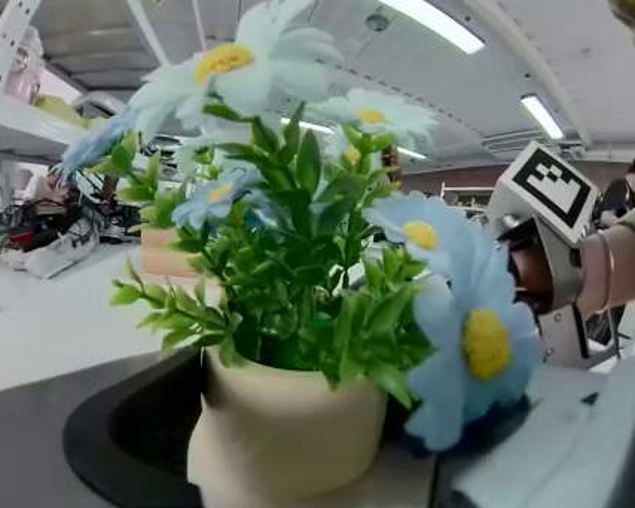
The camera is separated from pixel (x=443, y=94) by 103.8 in.
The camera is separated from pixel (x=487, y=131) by 131.6 in.
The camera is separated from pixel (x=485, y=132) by 133.7 in.
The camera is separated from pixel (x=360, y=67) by 95.5 in.
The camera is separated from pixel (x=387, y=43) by 74.2 in.
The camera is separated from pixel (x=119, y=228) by 31.5 in.
